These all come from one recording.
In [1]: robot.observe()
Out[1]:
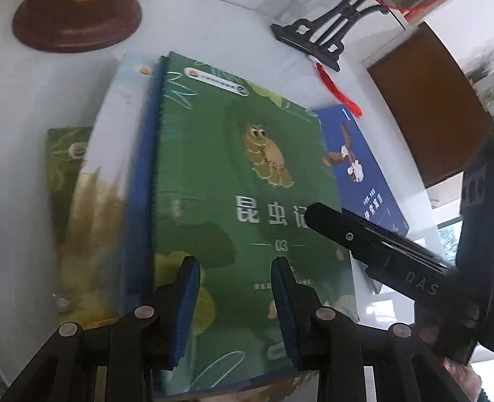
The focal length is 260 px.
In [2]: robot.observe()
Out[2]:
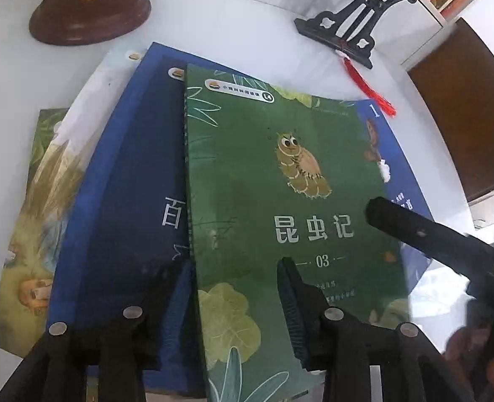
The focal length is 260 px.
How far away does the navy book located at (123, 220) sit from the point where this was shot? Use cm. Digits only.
12.0

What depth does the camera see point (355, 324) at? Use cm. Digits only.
7.2

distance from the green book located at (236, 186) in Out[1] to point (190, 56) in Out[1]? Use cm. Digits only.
15.7

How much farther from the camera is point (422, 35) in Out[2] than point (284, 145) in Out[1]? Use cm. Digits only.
20.3

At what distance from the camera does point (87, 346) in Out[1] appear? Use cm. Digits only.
6.2

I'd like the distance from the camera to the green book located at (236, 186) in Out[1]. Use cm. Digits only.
16.3

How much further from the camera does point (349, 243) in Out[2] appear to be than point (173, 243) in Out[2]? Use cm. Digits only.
4.6

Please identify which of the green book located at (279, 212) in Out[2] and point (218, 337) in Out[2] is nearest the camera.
point (218, 337) in Out[2]

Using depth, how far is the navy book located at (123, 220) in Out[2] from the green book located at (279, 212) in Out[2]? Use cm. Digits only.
8.9

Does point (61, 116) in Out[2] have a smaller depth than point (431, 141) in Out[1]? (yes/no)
yes

